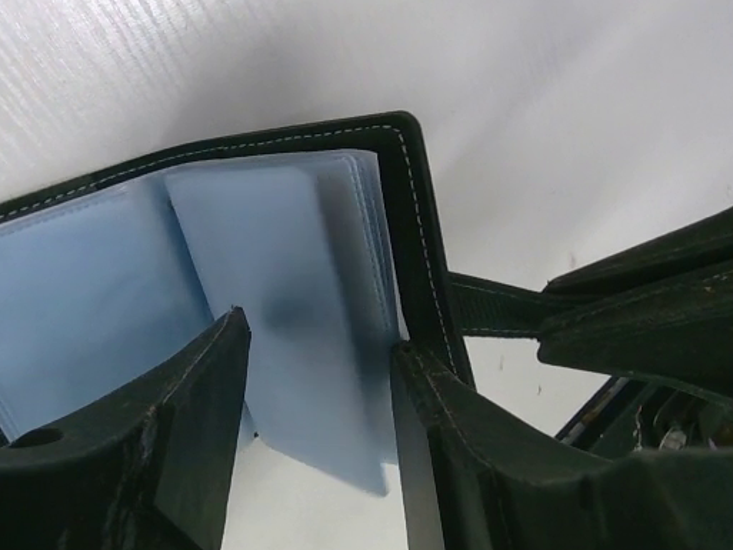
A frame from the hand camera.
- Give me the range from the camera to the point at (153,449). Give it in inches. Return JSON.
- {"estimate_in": 3.0}
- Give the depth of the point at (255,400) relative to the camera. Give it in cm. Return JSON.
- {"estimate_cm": 17.8}
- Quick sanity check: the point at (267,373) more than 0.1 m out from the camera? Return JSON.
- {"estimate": true}
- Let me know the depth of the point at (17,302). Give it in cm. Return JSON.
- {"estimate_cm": 13.9}
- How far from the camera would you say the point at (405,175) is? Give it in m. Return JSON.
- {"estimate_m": 0.123}
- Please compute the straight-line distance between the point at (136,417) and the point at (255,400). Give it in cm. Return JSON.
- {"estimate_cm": 9.3}
